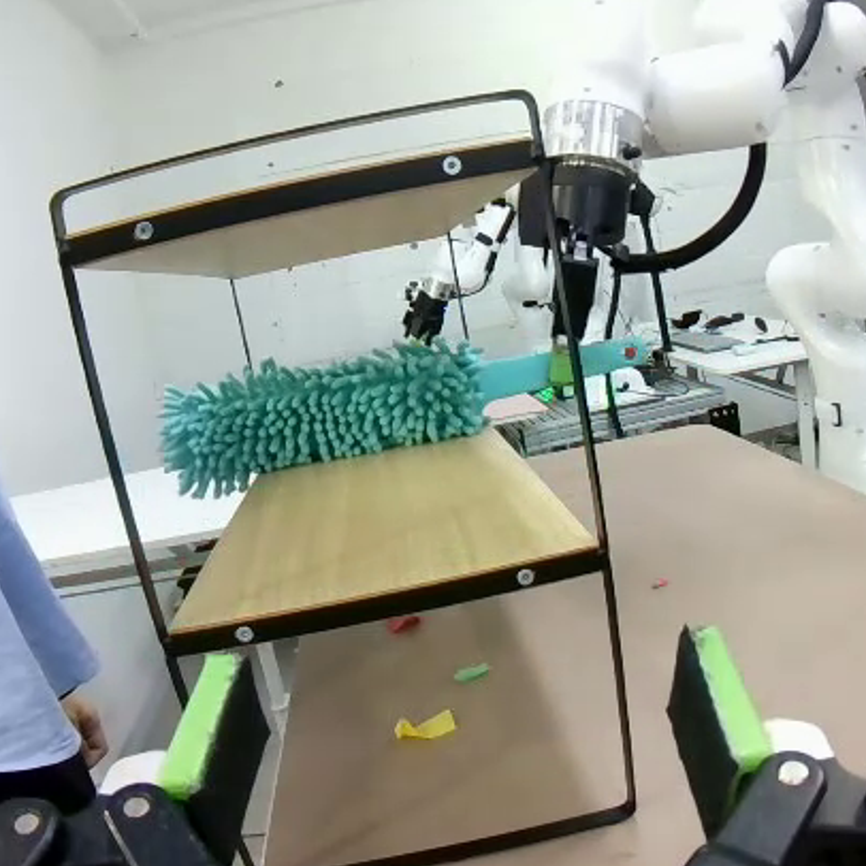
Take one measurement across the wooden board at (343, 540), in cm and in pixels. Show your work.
True span ≈ 19.2 cm
Edge pixels: (206, 567), (557, 499)
Span in pixels = √((557 - 206)² + (567 - 499)²) = 358 px
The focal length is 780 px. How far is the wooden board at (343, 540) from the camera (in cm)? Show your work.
Depth = focal length × true span / span in pixels = 780 × 19.2 / 358 = 41.8 cm
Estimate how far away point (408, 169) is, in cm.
29.8
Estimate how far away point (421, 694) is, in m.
0.54
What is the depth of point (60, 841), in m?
0.09
